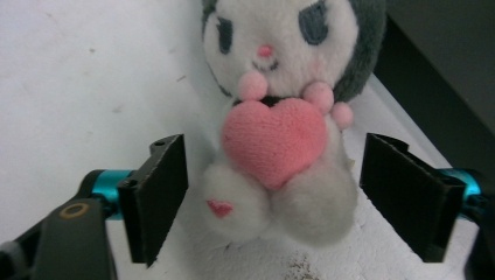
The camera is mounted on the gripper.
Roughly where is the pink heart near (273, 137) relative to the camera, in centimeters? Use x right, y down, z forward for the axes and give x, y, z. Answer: (0.7, -0.1, 6.7)
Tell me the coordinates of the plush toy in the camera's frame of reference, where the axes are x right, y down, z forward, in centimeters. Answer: (1.2, -2.6, 7.3)
